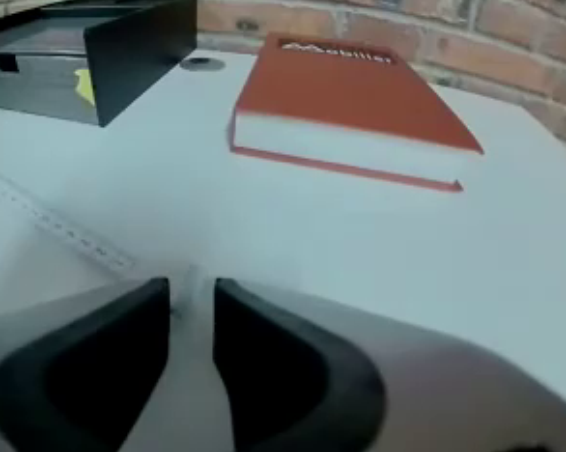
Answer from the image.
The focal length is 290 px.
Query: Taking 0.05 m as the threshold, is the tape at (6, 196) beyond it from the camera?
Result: Yes
